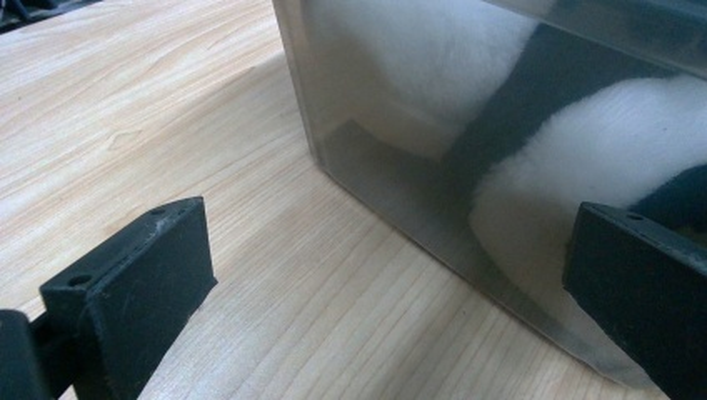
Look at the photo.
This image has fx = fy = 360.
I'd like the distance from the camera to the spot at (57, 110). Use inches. 9.3 inches.
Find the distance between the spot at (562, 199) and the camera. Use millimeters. 91 millimeters.
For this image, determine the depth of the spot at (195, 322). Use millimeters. 152 millimeters.
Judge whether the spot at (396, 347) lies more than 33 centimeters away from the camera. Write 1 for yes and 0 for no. 0
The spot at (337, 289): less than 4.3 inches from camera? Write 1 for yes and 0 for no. 0
